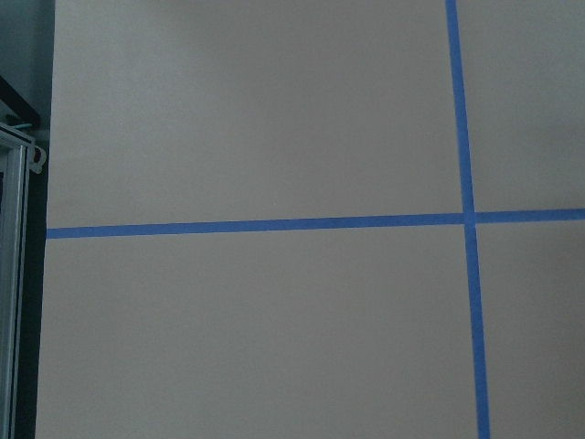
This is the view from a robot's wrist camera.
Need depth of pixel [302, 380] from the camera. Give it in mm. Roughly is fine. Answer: 369 millimeters.
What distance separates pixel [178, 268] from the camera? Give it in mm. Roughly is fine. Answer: 391 millimeters.
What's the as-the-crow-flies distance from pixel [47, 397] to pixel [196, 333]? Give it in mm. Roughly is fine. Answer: 151 millimeters.
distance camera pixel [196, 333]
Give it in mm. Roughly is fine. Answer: 382 millimeters.
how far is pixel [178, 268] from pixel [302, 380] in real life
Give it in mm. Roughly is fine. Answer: 149 millimeters.
